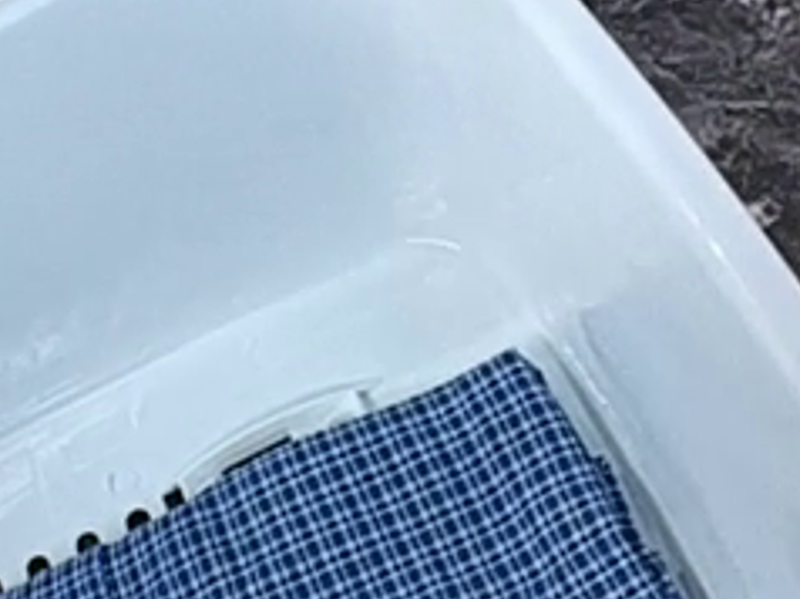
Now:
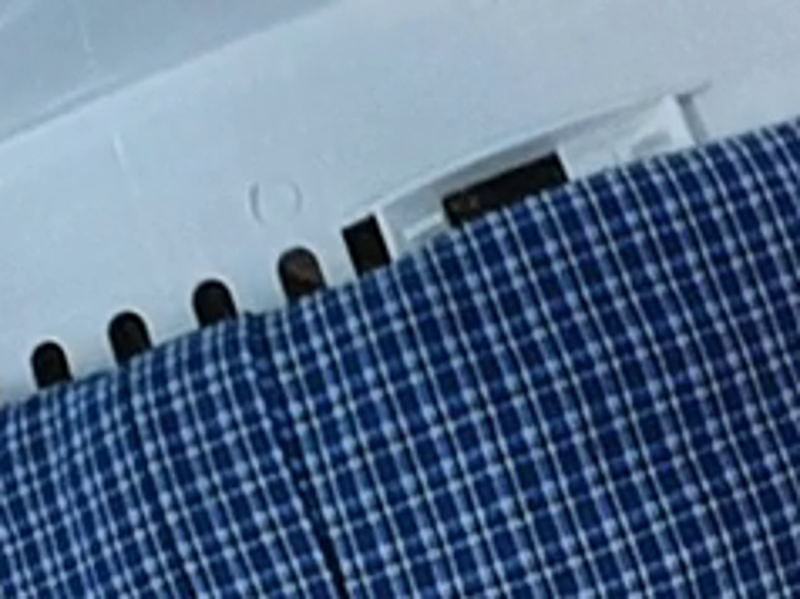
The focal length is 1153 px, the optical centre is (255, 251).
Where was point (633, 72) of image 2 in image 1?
[333, 378]
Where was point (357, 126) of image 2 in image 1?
[169, 433]
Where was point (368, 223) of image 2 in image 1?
[176, 490]
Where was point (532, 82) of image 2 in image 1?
[271, 395]
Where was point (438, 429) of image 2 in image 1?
[201, 592]
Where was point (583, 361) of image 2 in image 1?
[283, 545]
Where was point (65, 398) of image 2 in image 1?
out of view
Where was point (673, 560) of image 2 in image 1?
out of view
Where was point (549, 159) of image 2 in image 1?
[281, 440]
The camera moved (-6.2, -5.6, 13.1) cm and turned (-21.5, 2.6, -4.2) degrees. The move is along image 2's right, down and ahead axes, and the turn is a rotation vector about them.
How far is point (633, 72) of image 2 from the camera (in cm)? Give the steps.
Same point in image 1: (333, 378)
Lens distortion: too large to triangulate
Estimated depth ≈ 20.8 cm
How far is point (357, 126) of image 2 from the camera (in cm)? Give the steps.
Same point in image 1: (169, 433)
Lens distortion: small
Without the rotation = (169, 433) rotated by (21.5, -2.6, 4.2) degrees = (117, -14)
Parallax in x = 117 − 357 = -240 px
Pixels from centre = 117 − 255 = -138 px
Depth = (focal length × move right − pixels from centre × move ahead) ÷ parallax = (1153 × (-6.2) − (-138) × 13.1) ÷ (-240) = (-7148.6 − (-1807.8)) ÷ (-240) = -5340.8 ÷ (-240) = 22.3 cm
